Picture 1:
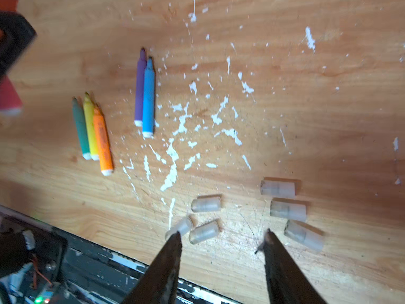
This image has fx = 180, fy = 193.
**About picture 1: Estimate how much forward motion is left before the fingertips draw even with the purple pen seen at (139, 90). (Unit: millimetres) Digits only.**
222

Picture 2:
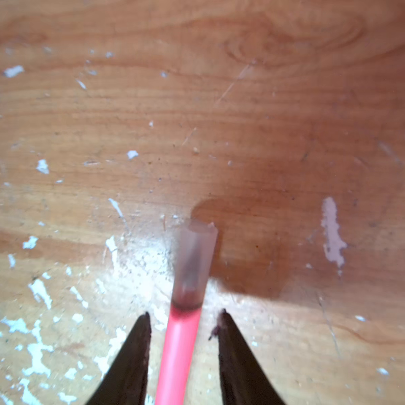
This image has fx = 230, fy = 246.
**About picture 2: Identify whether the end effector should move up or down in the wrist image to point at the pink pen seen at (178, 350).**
down

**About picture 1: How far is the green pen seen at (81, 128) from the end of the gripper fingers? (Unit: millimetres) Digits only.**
336

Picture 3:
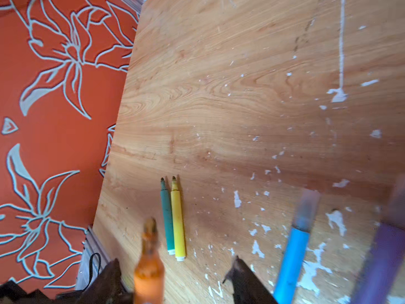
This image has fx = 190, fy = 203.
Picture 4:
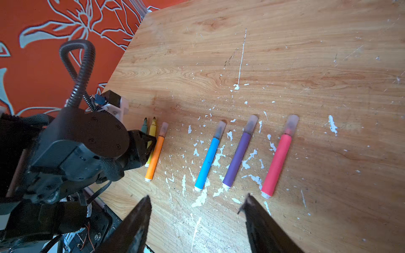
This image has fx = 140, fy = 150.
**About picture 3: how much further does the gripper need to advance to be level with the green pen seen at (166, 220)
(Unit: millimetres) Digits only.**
176

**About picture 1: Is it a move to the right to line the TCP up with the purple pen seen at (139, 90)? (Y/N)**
N

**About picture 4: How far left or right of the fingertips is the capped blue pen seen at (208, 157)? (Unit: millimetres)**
23 right

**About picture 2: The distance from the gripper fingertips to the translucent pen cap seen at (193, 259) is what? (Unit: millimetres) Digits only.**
26

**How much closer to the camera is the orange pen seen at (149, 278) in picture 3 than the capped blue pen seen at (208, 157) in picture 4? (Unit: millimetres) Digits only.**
188

